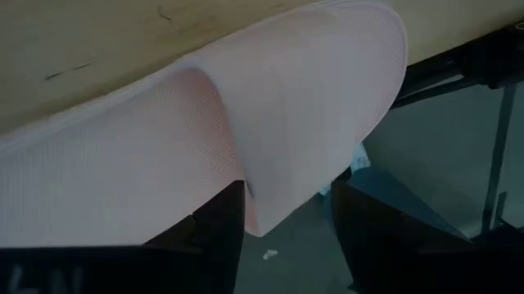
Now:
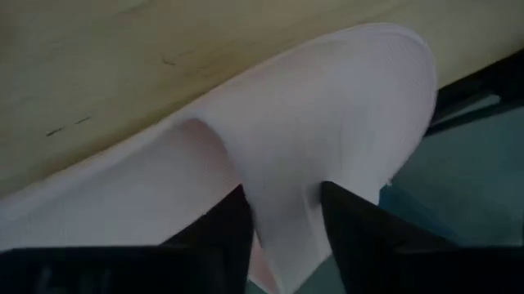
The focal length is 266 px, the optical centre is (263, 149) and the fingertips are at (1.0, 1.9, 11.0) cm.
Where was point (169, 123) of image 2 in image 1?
[169, 71]
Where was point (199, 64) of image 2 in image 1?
[193, 20]
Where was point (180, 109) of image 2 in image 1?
[179, 58]
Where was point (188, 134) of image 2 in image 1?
[185, 83]
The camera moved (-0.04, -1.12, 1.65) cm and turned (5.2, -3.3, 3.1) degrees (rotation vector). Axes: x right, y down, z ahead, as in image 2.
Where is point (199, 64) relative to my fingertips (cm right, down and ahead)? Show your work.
In image 1: (193, 20)
Lens distortion: small
Corrected for the turn = (193, 20) rotated by (-5.2, 3.3, -3.1) degrees = (206, 53)
Disparity in y = 53 − 64 = -11 px
Pixels from centre = 53 − 149 = -96 px
Depth = (focal length × move down − pixels from centre × move ahead) ÷ disparity = (266 × (-1.12) − (-96) × 1.65) ÷ (-11) = (-297.92 − (-158.4)) ÷ (-11) = -139.52 ÷ (-11) = 12.7 cm
Right of the camera = (x − centre x) × depth ÷ focal length = (199 − 263) × 12.7 ÷ 266 = -3.1 cm
Down from the camera = (y − centre y) × depth ÷ focal length = (64 − 149) × 12.7 ÷ 266 = -4.1 cm
Offset = (right, down, depth) − fingertips = (-3.1, -4.1, 12.7) − (1.0, 1.9, 11.0) = (-4.1, -6.0, 1.7) cm
Is that point where the fingertips would close? no
